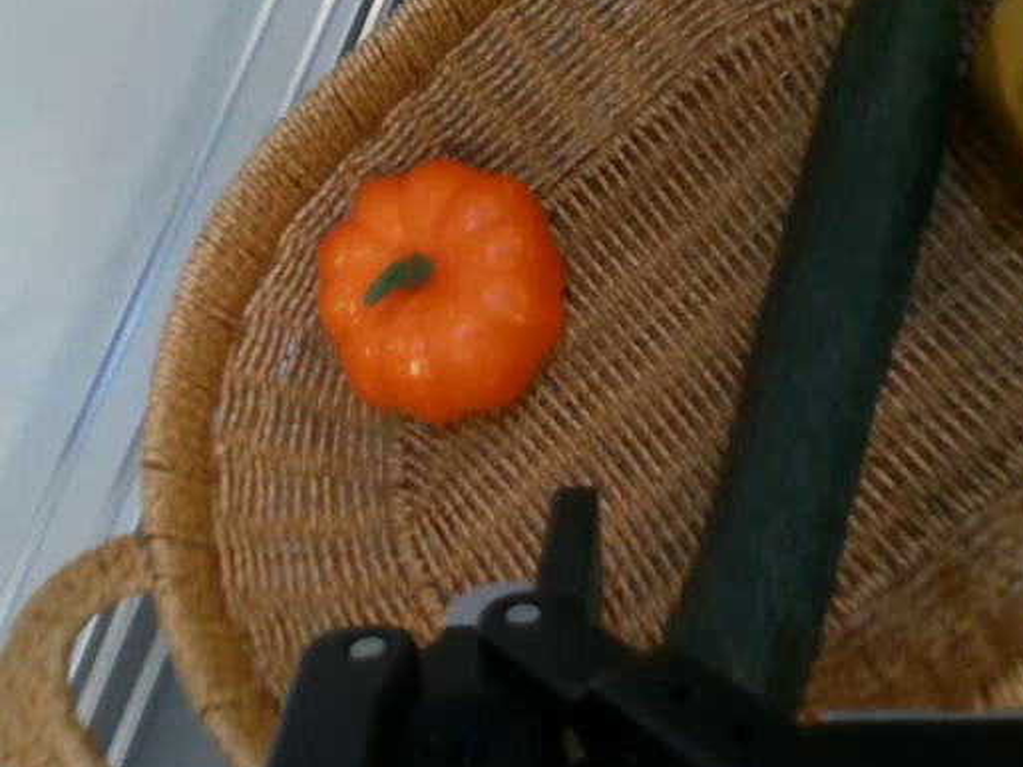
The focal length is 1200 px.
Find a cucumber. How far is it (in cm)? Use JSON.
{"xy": [763, 578], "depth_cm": 30.3}
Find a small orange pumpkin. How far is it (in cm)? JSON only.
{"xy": [444, 269], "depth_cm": 36.2}
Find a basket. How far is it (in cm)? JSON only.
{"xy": [621, 50], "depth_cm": 41.0}
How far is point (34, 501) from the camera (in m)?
0.467
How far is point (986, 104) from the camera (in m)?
0.337
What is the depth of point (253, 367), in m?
0.390
